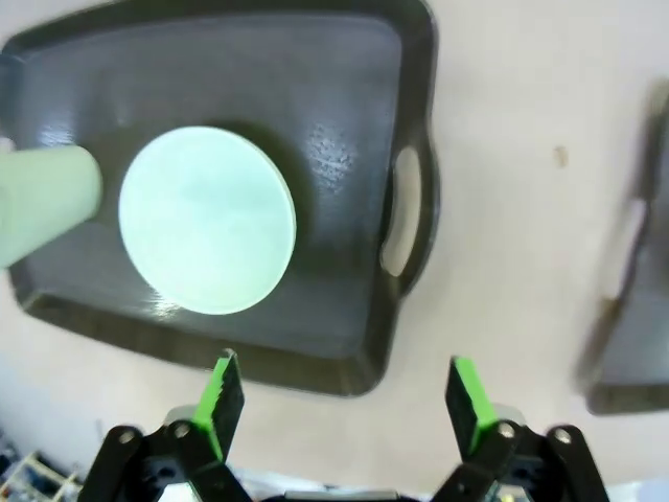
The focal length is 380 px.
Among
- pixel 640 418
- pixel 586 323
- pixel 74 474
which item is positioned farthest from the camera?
pixel 74 474

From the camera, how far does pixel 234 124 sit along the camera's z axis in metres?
0.24

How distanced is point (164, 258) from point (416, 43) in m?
0.21

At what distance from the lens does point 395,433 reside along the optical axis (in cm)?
32.3

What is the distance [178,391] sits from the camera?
1.115 ft

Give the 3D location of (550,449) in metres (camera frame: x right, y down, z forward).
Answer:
(0.059, 0.052, 0.083)

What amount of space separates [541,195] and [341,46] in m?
0.17

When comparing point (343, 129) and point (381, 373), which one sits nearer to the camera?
point (343, 129)

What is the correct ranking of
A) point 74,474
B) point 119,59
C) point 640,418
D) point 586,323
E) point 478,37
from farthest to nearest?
point 74,474, point 640,418, point 586,323, point 119,59, point 478,37

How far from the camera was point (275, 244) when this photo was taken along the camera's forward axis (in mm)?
216

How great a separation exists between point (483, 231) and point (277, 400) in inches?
8.89

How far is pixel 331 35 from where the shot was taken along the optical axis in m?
0.21

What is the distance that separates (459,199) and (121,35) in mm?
283

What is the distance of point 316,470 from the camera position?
35.5 centimetres

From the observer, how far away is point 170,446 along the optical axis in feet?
0.29

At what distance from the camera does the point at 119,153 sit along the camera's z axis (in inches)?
10.11

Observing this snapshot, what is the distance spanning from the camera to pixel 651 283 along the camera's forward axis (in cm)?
23.9

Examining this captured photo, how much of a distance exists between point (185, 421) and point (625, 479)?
54.2 cm

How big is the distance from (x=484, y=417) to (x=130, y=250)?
0.22 meters

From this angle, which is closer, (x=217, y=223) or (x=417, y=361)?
(x=217, y=223)

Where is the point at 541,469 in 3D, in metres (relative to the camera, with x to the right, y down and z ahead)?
(0.058, 0.059, 0.084)

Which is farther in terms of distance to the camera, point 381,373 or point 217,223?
point 381,373

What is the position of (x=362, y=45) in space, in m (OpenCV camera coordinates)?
(0.017, -0.135, 0.215)
